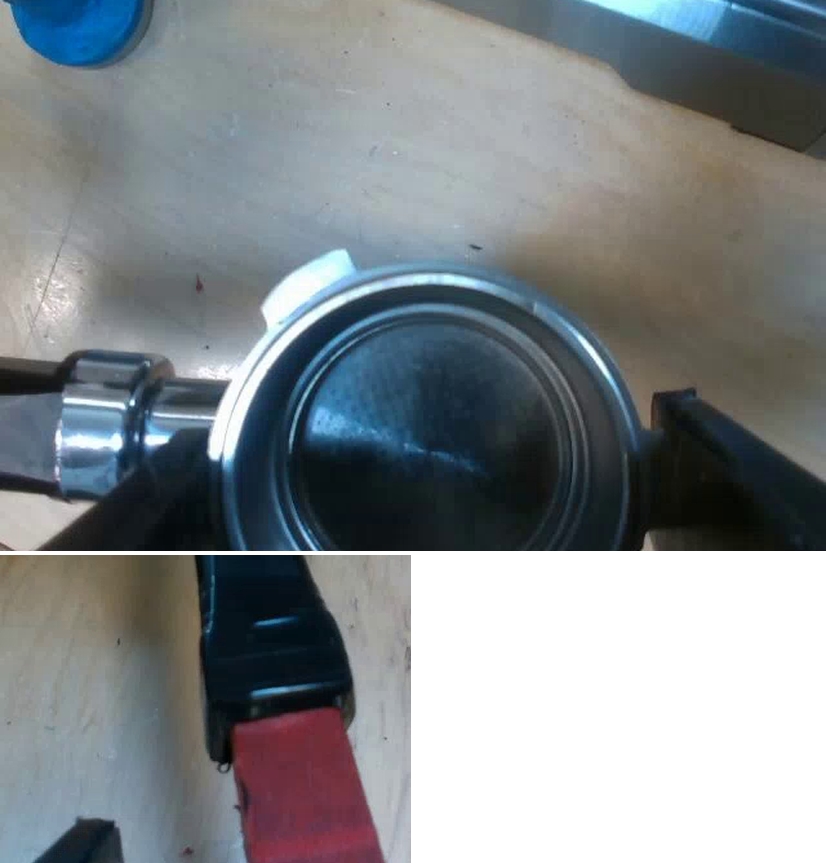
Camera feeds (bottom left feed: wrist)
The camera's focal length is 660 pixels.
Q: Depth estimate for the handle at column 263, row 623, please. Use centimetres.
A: 11.5
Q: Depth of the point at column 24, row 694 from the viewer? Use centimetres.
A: 29.6
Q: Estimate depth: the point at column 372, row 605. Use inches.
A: 12.4
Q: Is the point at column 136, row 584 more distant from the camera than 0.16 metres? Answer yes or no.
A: Yes.
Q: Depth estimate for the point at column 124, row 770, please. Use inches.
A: 11.0
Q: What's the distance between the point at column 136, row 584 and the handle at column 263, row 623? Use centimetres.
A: 21.6
